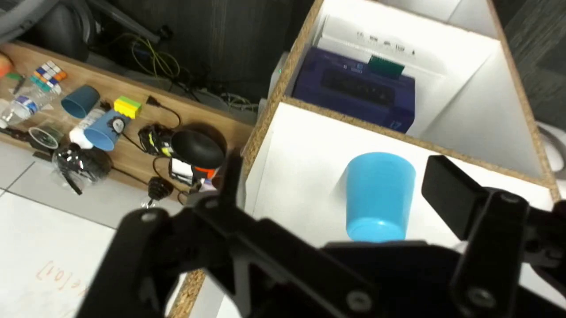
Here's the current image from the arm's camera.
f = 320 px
(1) Report the depth value at the spot at pixel (469,221). Give it in meters. Format: JSON
Solution: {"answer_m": 0.129}
(2) Range to the spot at pixel (547,253), in meters? Format: JSON
Solution: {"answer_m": 0.112}
(3) Tell me the distance between the camera and the spot at pixel (548,246). Give it in meters. Format: JSON
Solution: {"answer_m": 0.110}
(4) Give me the direct distance from the spot at pixel (469,221) to the spot at pixel (548,246). Give it in meters. Format: JSON
Solution: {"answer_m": 0.025}
